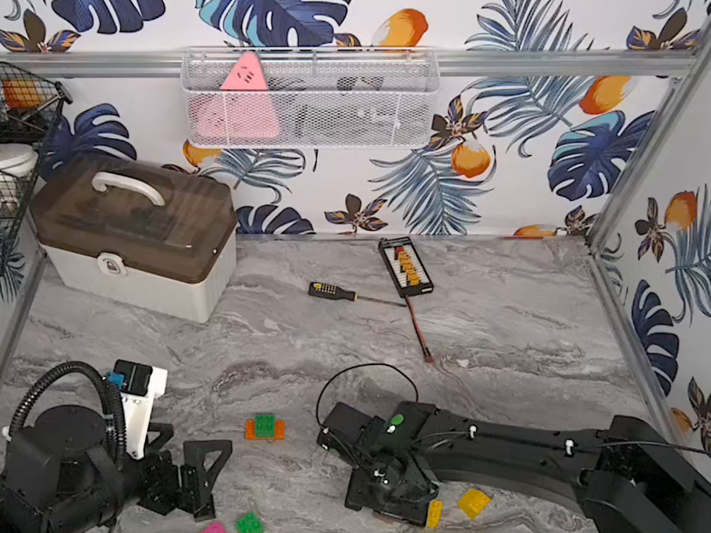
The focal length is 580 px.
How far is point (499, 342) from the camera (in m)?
1.073
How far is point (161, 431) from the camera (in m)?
0.681
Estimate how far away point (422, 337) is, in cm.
107.6
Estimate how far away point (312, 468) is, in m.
0.918
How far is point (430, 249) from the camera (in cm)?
122.1
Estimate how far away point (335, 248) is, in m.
1.221
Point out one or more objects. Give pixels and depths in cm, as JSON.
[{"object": "green lego with number", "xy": [250, 527], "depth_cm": 84.6}, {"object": "black board yellow connectors", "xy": [401, 257], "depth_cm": 118.1}, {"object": "white box brown lid", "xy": [155, 236], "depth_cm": 94.2}, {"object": "red black cable", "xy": [427, 353], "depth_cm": 105.0}, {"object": "black yellow screwdriver", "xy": [315, 287], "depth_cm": 111.9}]
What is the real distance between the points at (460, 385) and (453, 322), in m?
0.137
